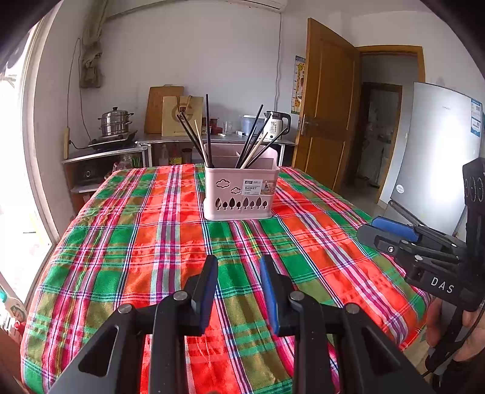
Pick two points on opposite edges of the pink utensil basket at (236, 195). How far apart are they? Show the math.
True span ~ 14.1 cm
Edge pixels: (205, 181), (275, 184)
Span in pixels = sqrt((275 - 205)**2 + (184 - 181)**2) = 70 px
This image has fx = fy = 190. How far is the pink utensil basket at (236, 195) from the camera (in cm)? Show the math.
Distance = focal length * true span / span in pixels = 190 * 14.1 / 70 = 38.3 cm
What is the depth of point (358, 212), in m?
0.469
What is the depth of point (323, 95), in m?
1.270
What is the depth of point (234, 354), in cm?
15.7
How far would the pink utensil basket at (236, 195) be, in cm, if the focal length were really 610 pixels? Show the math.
Distance = focal length * true span / span in pixels = 610 * 14.1 / 70 = 122.9 cm
